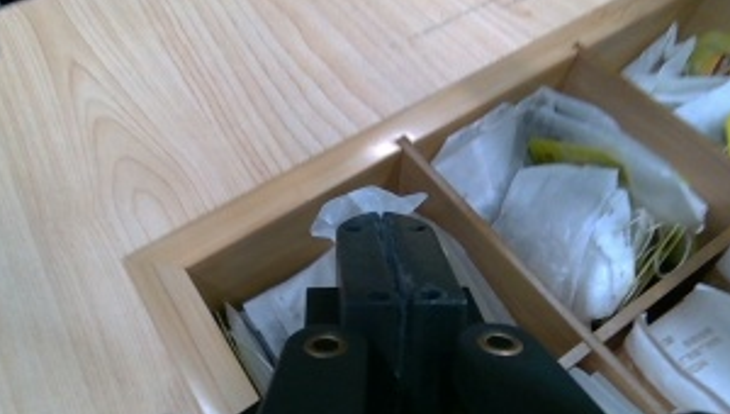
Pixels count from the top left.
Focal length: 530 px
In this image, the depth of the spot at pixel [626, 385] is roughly 4.5 inches.
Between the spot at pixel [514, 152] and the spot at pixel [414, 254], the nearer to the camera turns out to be the spot at pixel [414, 254].
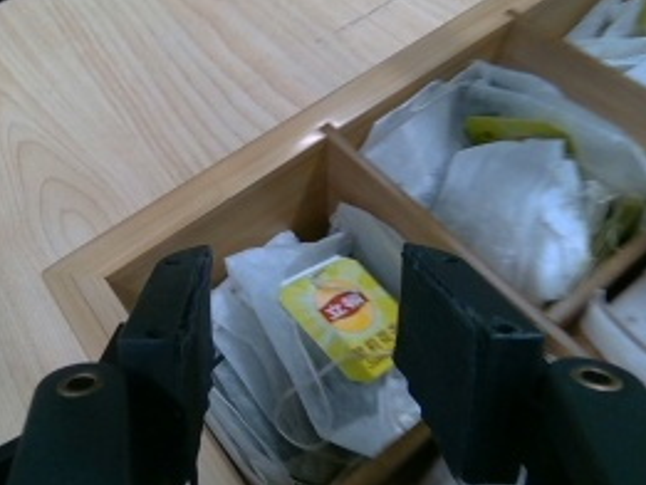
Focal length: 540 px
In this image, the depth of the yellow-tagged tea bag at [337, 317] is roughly 5.1 inches.
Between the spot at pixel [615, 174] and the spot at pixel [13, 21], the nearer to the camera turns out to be the spot at pixel [615, 174].
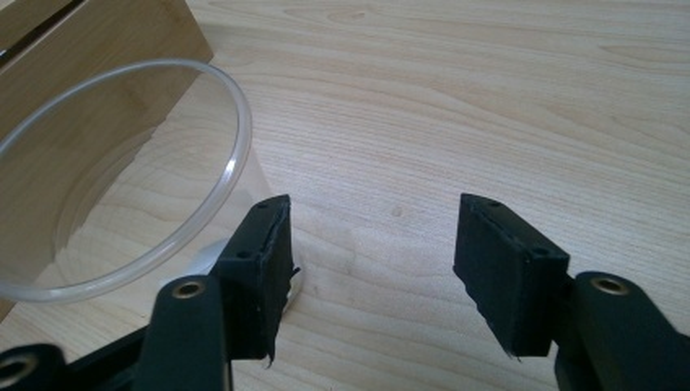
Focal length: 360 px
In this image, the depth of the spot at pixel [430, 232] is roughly 6.4 inches.
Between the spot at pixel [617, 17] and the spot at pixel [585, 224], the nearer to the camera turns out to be the spot at pixel [585, 224].
